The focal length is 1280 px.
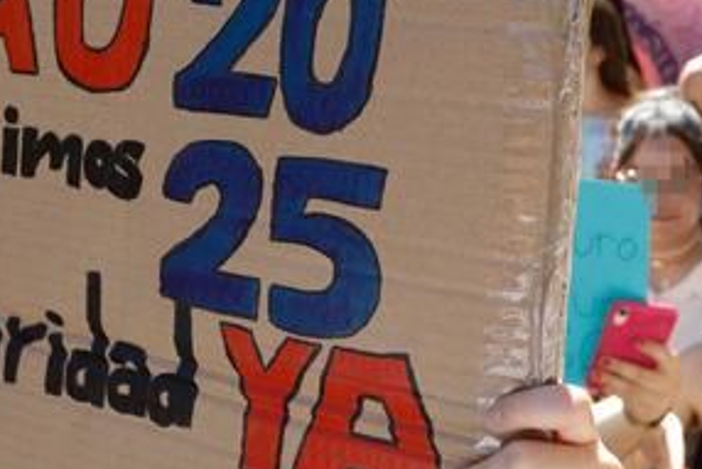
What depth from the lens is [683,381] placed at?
2.23 meters

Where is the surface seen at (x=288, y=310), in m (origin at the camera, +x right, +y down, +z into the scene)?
(-0.05, 0.07, 1.12)

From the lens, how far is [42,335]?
4.28ft

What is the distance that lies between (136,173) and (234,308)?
0.55ft

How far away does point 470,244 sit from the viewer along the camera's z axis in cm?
99

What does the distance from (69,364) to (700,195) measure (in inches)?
69.4

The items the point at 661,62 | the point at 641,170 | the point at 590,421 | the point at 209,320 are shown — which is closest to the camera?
the point at 590,421

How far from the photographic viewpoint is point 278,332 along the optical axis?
114 centimetres

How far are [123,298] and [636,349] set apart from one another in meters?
0.72

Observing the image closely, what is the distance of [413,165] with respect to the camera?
102 cm

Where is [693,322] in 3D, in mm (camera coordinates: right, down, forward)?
(685, 179, 2504)

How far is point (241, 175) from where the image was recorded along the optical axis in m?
1.15

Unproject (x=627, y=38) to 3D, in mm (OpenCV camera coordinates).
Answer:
(842, -601, 3817)

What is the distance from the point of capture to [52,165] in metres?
1.29

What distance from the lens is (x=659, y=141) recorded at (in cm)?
269

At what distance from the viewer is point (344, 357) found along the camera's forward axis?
3.57ft

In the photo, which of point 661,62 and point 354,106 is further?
point 661,62

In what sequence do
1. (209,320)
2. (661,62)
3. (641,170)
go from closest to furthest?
(209,320)
(641,170)
(661,62)

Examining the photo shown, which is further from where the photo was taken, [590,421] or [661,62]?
[661,62]

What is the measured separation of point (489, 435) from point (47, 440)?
503mm

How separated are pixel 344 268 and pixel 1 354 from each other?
17.1 inches

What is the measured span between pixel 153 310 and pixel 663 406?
845 millimetres

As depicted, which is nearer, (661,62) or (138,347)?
(138,347)
